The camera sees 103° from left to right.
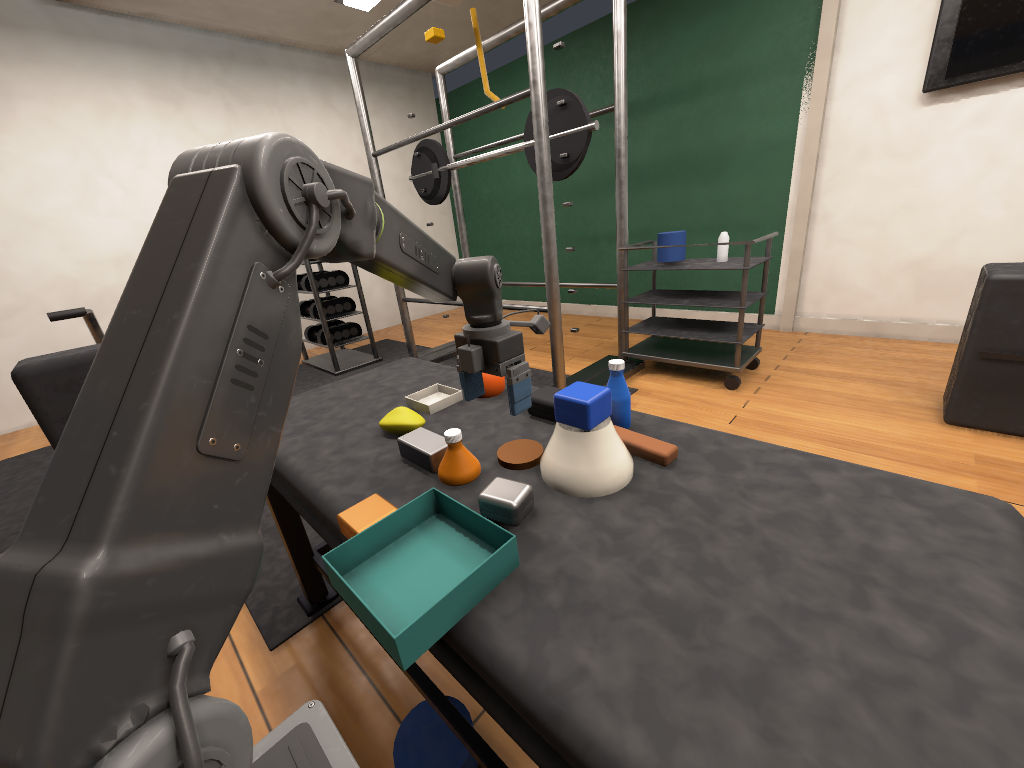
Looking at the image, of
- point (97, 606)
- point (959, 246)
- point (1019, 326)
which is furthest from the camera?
point (959, 246)

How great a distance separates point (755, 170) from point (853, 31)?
1.03 meters

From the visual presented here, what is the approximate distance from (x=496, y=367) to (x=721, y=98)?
4.58 meters

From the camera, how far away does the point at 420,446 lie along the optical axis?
0.87 m

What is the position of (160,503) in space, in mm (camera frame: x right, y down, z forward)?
(-158, 54, 183)

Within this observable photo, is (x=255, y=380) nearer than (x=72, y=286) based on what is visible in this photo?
Yes

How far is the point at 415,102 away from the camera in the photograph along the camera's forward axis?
5.99 meters

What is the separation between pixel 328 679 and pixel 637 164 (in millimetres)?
5029

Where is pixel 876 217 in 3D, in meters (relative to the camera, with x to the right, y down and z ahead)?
(2.982, -1.362, 3.337)

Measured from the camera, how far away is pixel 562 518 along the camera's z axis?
2.245 ft

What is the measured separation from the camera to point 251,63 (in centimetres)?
454.1

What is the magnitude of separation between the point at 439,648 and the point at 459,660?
0.122 ft

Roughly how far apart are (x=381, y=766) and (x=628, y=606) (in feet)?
3.34

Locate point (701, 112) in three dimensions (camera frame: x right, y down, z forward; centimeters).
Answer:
(182.1, -260.9, 392.0)

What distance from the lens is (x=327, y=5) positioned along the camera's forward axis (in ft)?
13.31

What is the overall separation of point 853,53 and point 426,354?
432.4 centimetres

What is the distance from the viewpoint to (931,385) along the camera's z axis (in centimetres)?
263.8

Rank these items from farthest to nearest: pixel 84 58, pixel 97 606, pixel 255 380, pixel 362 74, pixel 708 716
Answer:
1. pixel 362 74
2. pixel 84 58
3. pixel 708 716
4. pixel 255 380
5. pixel 97 606

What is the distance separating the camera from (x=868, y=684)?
1.341 feet

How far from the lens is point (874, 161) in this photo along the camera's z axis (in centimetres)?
323.8

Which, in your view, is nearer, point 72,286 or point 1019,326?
point 1019,326

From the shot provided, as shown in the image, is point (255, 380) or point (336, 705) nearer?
point (255, 380)

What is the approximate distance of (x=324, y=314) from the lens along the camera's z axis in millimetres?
4042
